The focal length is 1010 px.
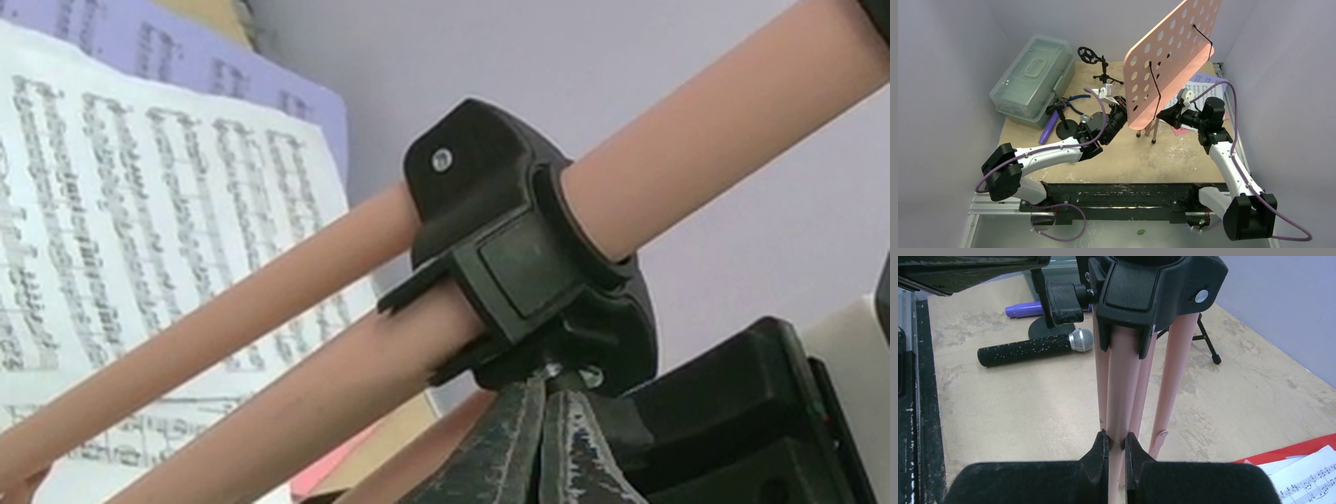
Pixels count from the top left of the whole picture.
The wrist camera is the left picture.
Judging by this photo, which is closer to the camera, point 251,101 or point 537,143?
point 537,143

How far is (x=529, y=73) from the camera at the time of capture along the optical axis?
72.9cm

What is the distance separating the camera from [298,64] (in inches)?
33.45

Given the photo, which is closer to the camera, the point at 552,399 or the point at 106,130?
the point at 552,399

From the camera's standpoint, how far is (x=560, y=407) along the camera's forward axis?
132 mm

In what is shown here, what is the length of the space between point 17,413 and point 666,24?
0.45 m

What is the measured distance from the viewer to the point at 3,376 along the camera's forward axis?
18.65 inches

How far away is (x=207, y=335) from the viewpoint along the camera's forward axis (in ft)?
0.76

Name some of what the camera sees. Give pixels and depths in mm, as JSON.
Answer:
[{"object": "black collar", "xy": [518, 249], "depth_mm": 163}]

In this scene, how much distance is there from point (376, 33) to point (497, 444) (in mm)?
718

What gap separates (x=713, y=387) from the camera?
23.6 cm

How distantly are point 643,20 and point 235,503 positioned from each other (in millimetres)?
557

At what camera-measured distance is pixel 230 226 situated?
63.6cm

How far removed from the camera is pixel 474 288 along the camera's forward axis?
0.16 metres

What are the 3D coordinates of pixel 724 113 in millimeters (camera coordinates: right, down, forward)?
(45, -22, 156)

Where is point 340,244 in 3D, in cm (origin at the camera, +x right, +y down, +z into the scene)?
(-2.0, -0.1, 21.1)

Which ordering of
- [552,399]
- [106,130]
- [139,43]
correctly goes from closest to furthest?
[552,399]
[106,130]
[139,43]

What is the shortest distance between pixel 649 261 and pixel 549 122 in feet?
0.41
